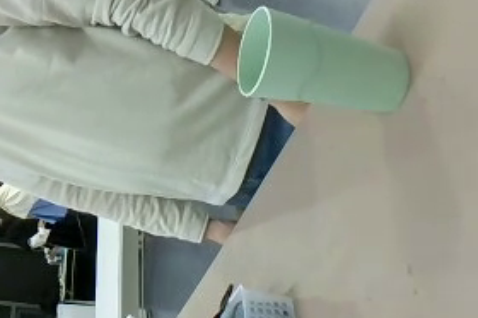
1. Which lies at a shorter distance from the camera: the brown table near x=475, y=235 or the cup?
The brown table is in front.
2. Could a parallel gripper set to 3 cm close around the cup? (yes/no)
No.
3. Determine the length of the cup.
About 17.3 cm, I think.
